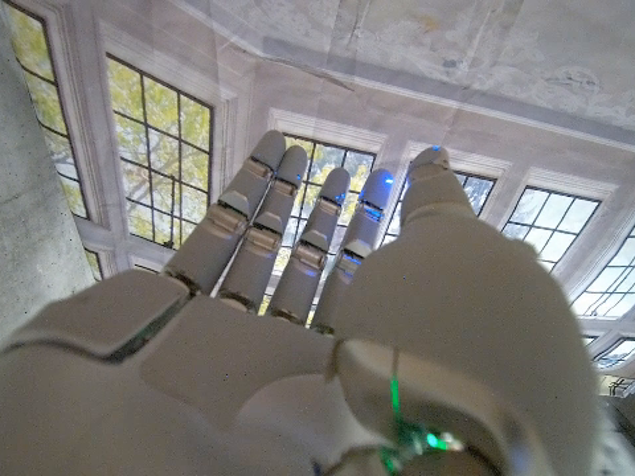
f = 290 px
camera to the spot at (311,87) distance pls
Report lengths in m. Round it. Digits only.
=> 0.47
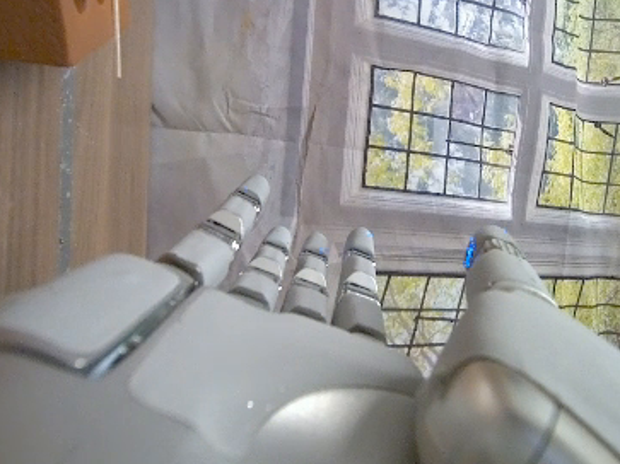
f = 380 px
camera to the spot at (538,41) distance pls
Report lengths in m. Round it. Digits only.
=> 0.62
